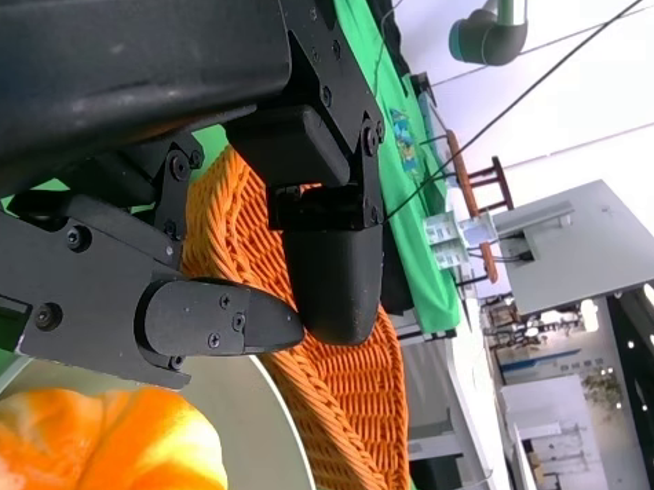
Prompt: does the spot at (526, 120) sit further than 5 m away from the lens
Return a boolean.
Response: False

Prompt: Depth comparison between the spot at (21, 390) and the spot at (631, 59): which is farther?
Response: The spot at (631, 59).

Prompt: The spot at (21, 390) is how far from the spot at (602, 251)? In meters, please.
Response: Around 1.45 m.

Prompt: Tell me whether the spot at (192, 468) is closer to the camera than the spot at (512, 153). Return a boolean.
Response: True

